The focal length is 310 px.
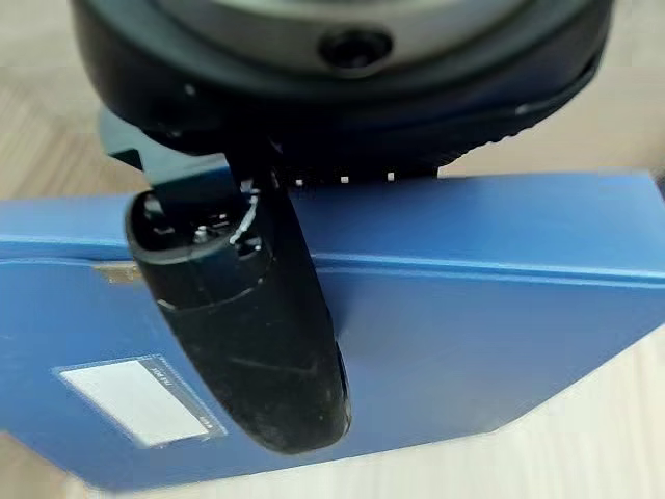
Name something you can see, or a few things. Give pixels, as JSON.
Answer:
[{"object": "folder", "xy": [469, 311]}]

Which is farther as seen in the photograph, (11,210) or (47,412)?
(47,412)

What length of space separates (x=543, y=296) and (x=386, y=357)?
0.177 feet

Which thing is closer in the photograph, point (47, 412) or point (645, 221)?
point (645, 221)

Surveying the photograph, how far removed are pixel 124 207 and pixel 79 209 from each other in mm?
11

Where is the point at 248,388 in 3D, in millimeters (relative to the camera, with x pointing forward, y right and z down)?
(73, -20, 30)

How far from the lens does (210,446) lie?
0.590 feet

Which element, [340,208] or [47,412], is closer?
[340,208]

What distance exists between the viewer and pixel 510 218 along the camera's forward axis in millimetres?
87

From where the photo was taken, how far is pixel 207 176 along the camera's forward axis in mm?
53

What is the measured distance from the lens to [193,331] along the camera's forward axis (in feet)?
0.199

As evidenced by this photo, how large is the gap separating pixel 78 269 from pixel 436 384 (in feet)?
0.435

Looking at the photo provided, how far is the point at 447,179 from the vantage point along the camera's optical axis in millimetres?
94

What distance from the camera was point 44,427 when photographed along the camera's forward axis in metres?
0.149

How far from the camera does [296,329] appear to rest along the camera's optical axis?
6.7 centimetres

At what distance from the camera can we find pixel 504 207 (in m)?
0.088

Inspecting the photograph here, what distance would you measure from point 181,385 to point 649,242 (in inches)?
6.26

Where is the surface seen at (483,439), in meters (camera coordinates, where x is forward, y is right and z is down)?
(0.233, 0.113, 0.133)
